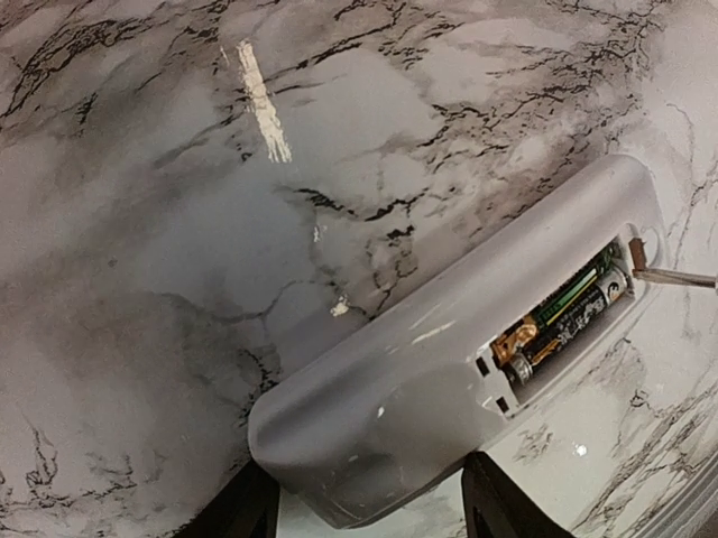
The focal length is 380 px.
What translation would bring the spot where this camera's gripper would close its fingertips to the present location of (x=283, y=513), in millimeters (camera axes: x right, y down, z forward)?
(-26, 20, 6)

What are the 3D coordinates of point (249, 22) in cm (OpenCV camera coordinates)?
(-2.8, -6.1, 7.4)

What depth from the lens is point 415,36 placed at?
83 millimetres

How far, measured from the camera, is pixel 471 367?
0.256 ft

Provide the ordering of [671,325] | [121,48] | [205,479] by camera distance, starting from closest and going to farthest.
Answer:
[121,48] < [205,479] < [671,325]

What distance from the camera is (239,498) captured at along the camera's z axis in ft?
0.225

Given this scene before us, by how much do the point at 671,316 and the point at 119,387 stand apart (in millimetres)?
200

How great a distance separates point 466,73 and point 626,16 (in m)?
0.086

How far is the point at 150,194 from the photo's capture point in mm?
76

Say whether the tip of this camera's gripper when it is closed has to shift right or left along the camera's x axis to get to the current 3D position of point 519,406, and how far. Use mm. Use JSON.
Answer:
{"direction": "right", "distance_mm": 37}

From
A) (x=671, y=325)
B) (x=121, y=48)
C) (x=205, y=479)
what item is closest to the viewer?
(x=121, y=48)

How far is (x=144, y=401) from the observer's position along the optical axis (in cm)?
8.4

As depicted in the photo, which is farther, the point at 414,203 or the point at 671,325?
the point at 671,325

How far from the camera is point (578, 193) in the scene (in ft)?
0.276

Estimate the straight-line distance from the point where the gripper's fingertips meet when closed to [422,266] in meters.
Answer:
0.057

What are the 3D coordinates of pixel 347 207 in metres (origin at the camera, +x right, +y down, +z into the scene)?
(-0.004, -0.016, 0.087)

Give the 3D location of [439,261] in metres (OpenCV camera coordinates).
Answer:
(0.019, -0.004, 0.095)

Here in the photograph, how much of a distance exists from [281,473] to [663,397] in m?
0.171

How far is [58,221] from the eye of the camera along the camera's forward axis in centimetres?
7.1

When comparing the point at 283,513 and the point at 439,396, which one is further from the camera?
the point at 283,513

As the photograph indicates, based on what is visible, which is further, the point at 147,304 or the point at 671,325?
the point at 671,325

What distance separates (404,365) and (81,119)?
0.096 meters

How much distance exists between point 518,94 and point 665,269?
0.068 metres

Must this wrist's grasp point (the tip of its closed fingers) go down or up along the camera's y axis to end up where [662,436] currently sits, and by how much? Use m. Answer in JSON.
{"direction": "down", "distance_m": 0.030}

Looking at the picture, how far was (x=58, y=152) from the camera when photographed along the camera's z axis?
0.224 ft

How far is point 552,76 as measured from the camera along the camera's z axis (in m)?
0.093

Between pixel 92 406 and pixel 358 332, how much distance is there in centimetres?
7.6
